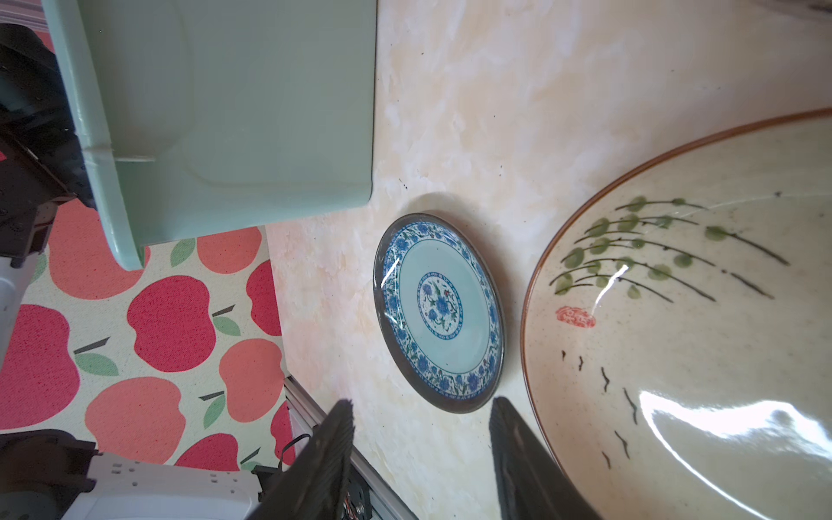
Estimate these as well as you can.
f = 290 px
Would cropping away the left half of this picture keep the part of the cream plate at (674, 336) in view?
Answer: yes
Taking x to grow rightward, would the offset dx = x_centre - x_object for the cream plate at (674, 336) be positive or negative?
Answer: negative
